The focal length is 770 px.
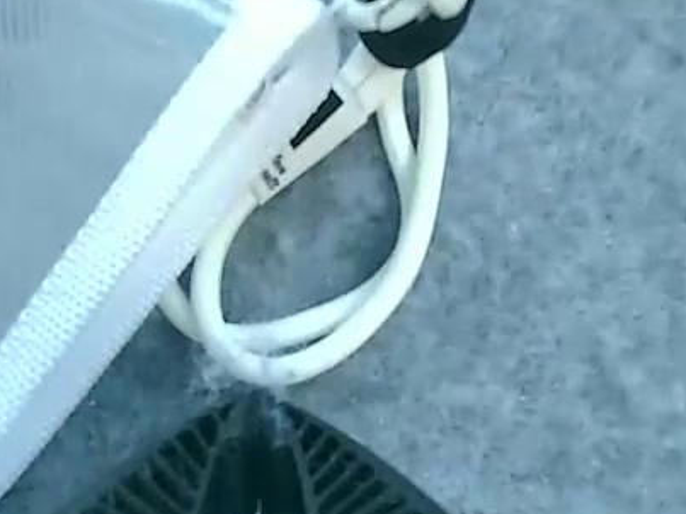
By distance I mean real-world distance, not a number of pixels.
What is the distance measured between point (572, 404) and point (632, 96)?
6.8 cm

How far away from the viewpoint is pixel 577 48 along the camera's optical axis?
0.17 metres

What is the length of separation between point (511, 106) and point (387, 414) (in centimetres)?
7.1

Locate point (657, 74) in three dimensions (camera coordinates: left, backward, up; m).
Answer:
(-0.068, -0.169, 0.039)

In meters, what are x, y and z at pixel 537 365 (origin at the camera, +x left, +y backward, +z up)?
(-0.038, -0.152, -0.021)

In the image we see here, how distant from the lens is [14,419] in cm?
12.4

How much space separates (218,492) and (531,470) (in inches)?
2.62

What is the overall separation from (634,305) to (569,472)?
0.117 feet

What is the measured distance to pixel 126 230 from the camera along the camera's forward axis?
0.12 metres

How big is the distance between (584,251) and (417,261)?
0.04 metres

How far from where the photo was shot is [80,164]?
5.91 inches

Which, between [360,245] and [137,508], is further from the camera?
[360,245]

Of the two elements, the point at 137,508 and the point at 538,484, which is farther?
the point at 538,484

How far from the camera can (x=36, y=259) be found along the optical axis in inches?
5.73

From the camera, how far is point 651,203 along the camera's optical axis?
0.16 meters

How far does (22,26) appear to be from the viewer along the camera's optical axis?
0.16 m

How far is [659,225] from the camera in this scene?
16.0cm

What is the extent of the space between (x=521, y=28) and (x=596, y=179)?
0.124 ft

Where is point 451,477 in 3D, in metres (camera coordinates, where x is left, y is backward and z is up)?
(-0.021, -0.147, -0.042)

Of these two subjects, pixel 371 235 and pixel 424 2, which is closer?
pixel 424 2

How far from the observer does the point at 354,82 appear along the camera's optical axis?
6.06 inches
